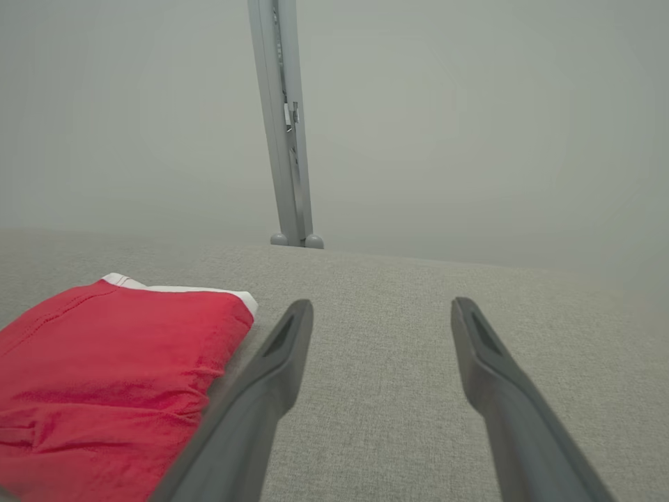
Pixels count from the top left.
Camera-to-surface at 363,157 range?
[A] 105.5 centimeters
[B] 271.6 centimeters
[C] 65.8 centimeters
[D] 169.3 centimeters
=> C
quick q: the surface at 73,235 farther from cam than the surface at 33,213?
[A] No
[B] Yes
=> A
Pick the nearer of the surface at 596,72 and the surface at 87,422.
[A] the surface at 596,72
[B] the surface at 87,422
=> B
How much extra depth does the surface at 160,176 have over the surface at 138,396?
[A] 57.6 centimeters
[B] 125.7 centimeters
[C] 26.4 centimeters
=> A
